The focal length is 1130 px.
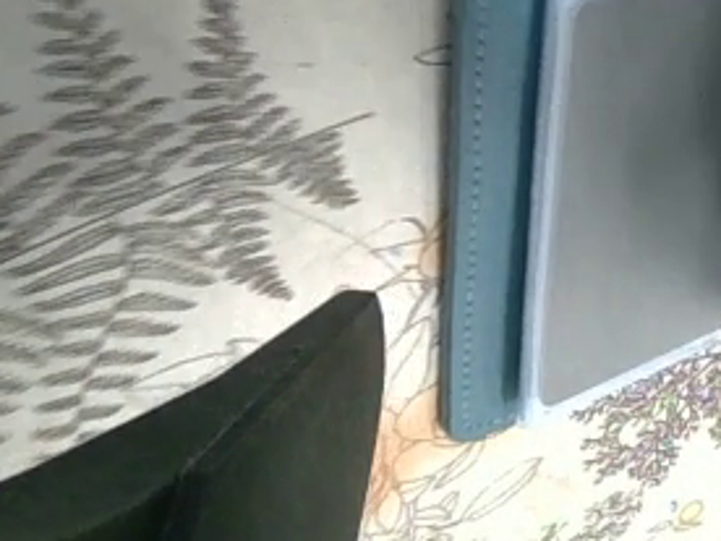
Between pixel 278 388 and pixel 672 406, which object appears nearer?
pixel 278 388

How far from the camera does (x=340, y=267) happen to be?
0.195 meters

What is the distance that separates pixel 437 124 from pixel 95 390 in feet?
0.222

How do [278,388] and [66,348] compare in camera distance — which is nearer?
[278,388]

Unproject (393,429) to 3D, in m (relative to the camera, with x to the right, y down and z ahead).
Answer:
(0.007, 0.030, 0.222)

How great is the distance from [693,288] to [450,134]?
0.225 ft

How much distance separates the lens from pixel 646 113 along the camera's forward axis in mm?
188

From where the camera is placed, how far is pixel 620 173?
19.3 cm

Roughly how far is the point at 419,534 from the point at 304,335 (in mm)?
127

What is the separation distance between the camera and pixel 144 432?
0.101 m

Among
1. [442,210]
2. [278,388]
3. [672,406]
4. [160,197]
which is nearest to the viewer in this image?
[278,388]

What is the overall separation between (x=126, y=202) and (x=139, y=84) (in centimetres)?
1.9

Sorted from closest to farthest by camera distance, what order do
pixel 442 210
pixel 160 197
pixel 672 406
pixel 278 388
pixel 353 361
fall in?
pixel 278 388
pixel 353 361
pixel 160 197
pixel 442 210
pixel 672 406

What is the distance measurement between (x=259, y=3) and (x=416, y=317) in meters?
0.069

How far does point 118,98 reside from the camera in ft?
0.535

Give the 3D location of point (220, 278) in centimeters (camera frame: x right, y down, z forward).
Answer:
(-2.1, 0.1, 18.7)

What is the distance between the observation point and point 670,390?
25.3cm

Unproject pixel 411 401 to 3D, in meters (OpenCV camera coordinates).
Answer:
(0.011, 0.025, 0.220)

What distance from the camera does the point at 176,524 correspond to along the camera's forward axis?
83 millimetres

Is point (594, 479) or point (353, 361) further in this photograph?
point (594, 479)

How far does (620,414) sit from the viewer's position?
25.0 centimetres

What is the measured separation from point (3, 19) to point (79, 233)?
3.4 centimetres

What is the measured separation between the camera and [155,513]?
8.2 cm
